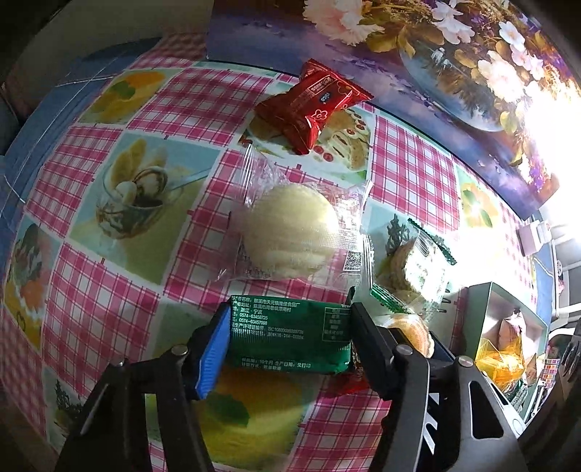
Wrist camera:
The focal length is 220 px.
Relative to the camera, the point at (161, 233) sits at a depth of 14.3 centimeters.
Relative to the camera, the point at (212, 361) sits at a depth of 7.5 centimeters.
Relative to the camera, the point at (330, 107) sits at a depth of 14.7 centimeters.
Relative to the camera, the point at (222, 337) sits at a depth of 9.0 centimeters.
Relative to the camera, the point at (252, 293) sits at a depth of 14.4 centimeters.
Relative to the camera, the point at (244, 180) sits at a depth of 16.3 centimeters.
